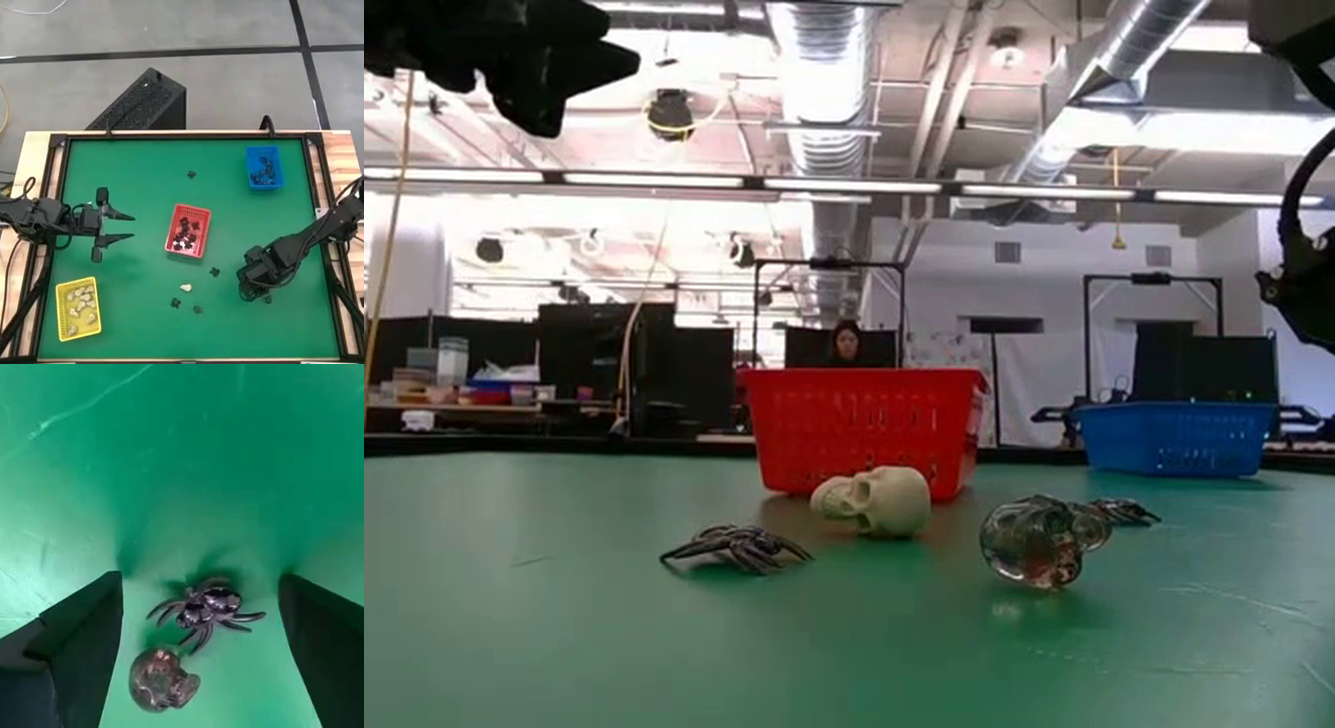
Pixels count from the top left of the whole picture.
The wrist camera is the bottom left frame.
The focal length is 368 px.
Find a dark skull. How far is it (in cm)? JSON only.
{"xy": [164, 677], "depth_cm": 10.8}
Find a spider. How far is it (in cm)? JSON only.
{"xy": [204, 608], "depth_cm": 10.5}
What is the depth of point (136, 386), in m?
0.083
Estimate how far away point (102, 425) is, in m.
0.089
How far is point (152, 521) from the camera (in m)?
0.099
